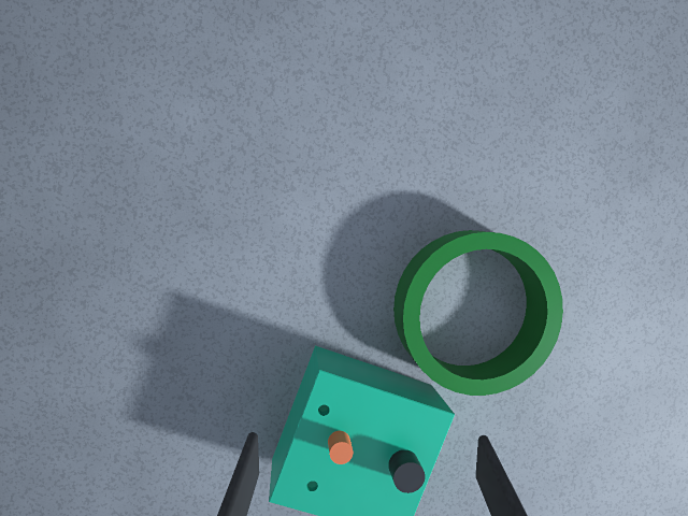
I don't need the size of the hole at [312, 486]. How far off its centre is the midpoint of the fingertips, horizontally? around 61 millimetres
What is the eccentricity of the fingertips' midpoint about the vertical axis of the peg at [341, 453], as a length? around 35 millimetres
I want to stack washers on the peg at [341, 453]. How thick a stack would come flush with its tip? around 12 millimetres
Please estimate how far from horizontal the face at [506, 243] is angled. around 0°
